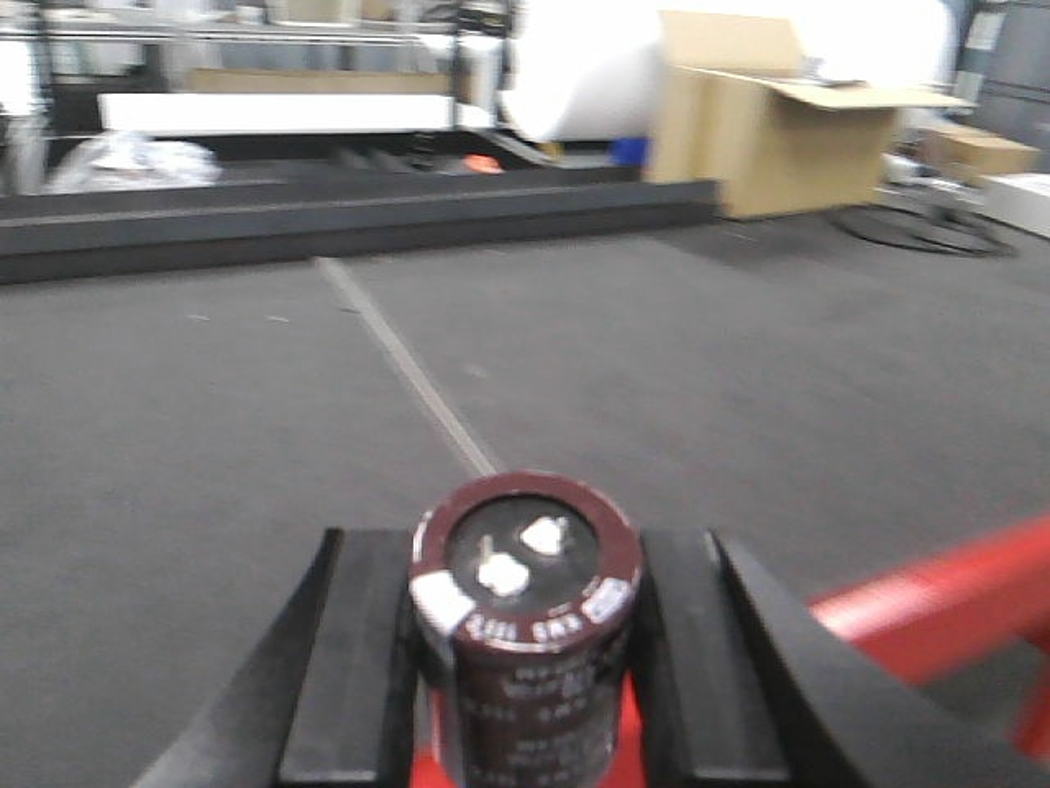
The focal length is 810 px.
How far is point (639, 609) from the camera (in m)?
0.103
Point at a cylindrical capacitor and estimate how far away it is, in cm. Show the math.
Position in the image: (529, 647)
Edge pixels: (415, 629), (630, 629)
Apparent size = 630 − 415 = 215 px
Physical size ≈ 2.7 cm
Distance from the camera = focal length × physical size ÷ apparent size = 810 × 2.7 ÷ 215 = 10.2 cm
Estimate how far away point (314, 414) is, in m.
0.836
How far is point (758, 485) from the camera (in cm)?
76.4
